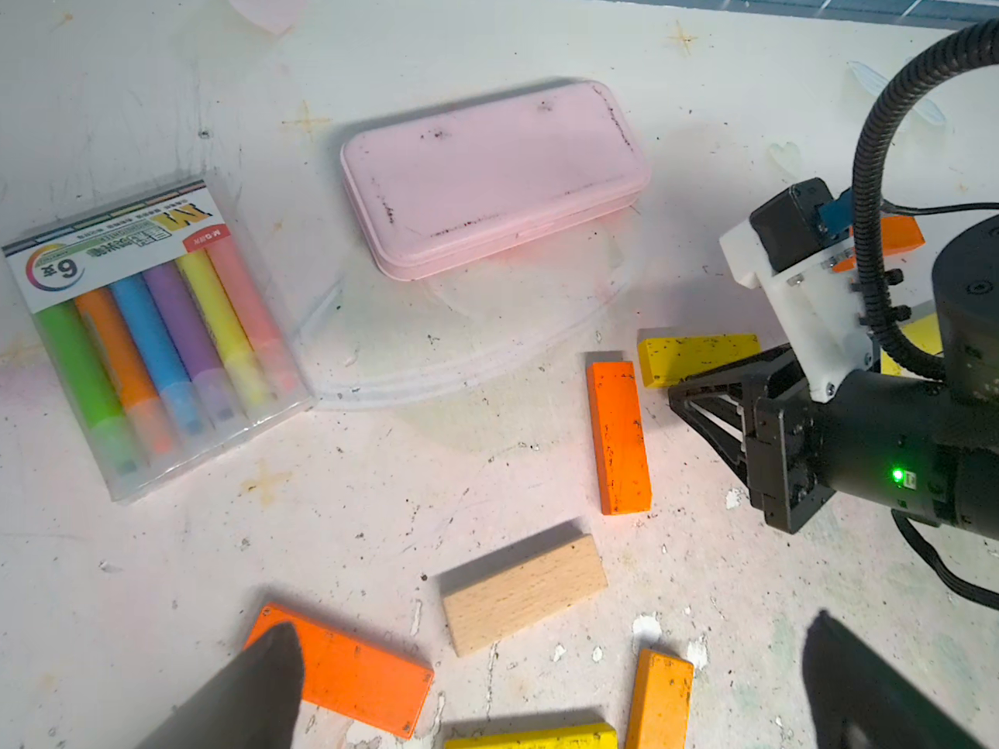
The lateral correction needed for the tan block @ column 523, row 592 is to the left.
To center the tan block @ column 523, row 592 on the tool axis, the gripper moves 1.5cm to the left and 15.7cm down.
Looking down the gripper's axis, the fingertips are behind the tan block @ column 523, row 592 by 12.9cm.
